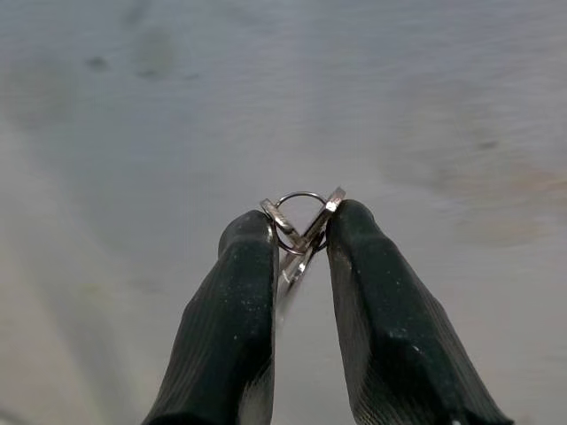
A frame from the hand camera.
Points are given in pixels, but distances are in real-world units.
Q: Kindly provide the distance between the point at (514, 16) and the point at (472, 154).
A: 5.8 centimetres
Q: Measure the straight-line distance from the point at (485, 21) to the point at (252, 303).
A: 15.0 centimetres
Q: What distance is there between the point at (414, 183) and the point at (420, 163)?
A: 1.2 centimetres
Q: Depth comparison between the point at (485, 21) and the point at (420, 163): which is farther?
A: The point at (420, 163)
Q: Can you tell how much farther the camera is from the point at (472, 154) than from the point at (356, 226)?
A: 8.6 centimetres
